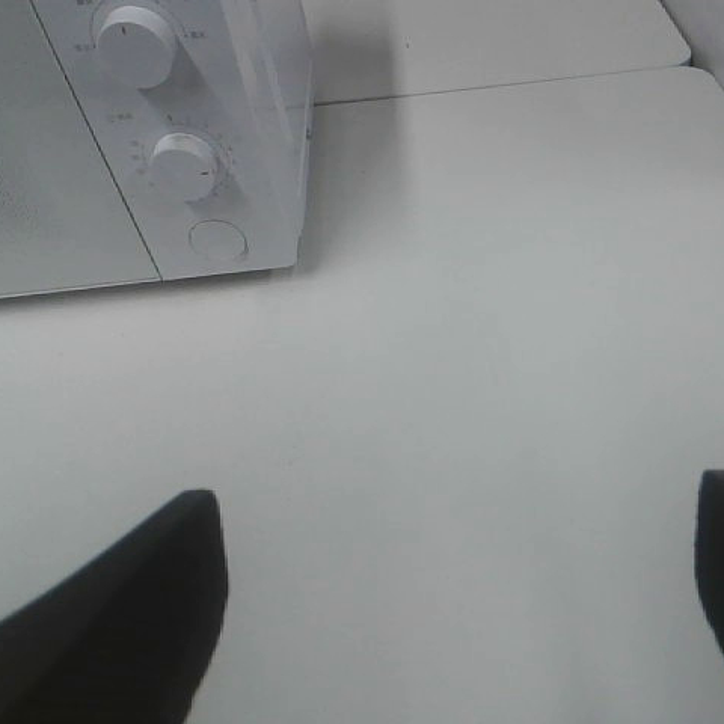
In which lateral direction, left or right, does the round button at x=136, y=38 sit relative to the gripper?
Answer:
My answer: left.
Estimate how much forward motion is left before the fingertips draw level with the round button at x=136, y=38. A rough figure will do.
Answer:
About 31 centimetres along the axis.
